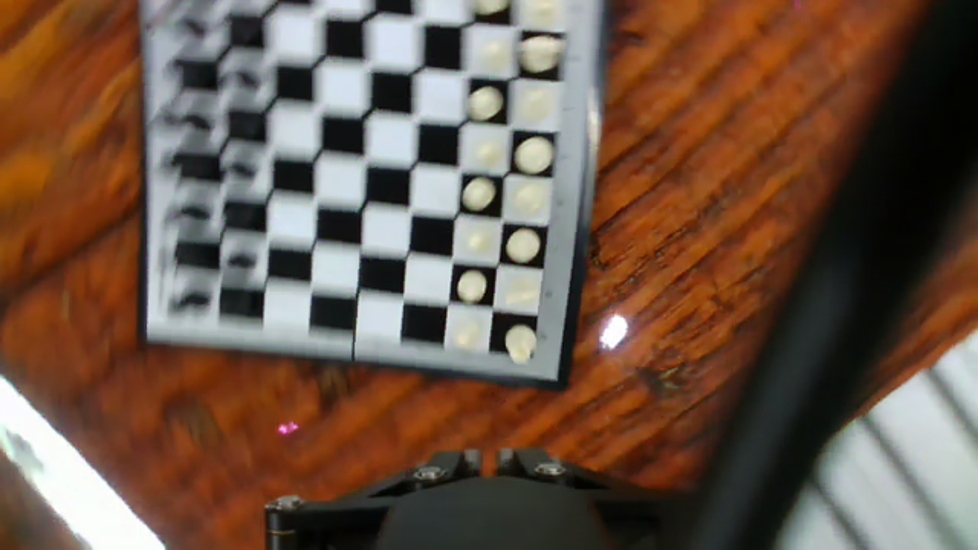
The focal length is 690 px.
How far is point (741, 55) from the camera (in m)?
0.335
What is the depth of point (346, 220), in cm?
34.0
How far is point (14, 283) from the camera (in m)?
0.367
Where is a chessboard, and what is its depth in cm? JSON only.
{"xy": [350, 229], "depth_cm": 34.1}
